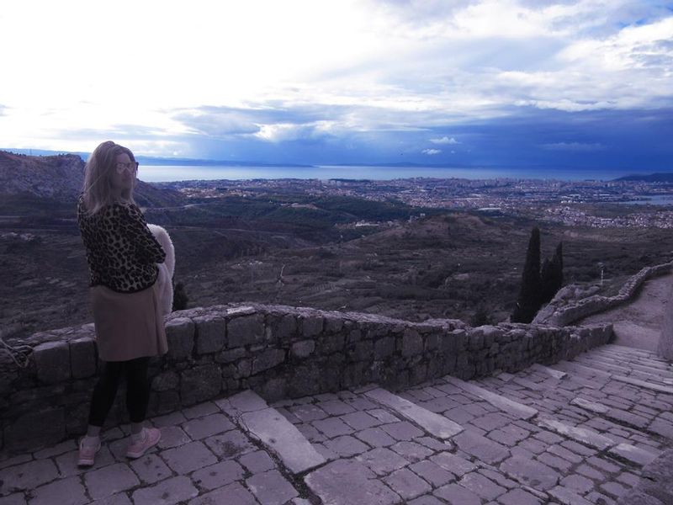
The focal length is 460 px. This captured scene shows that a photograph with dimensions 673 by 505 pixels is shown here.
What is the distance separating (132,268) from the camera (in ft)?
10.2

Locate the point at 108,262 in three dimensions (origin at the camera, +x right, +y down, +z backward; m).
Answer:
(-1.51, 0.06, -3.07)

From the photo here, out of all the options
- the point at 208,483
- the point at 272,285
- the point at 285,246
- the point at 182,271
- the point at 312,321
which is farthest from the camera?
the point at 285,246

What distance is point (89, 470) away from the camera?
9.94ft

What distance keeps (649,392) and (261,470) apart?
7.42 meters

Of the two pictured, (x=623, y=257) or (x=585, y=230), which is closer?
(x=623, y=257)

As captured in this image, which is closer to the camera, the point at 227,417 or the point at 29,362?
the point at 29,362

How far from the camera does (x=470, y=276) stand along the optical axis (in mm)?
35219

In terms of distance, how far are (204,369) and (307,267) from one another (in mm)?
34086

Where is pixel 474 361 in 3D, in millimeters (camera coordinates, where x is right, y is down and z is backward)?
(2101, 1654, -7031)

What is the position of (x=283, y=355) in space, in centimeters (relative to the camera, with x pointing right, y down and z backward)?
(-51, 99, -445)

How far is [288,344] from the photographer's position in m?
4.49

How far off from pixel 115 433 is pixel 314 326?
1949 mm

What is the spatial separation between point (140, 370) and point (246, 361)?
111 cm

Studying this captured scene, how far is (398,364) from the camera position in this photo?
222 inches

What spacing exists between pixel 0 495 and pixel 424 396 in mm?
4243

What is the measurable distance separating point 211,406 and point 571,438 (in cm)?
369

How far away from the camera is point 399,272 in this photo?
39.0 metres

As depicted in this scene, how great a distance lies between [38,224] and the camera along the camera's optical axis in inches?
1711

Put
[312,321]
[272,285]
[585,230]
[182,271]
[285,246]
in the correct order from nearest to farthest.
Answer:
[312,321]
[272,285]
[182,271]
[285,246]
[585,230]

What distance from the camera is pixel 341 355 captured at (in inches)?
194

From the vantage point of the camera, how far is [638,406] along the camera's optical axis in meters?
6.95

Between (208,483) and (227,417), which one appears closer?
(208,483)
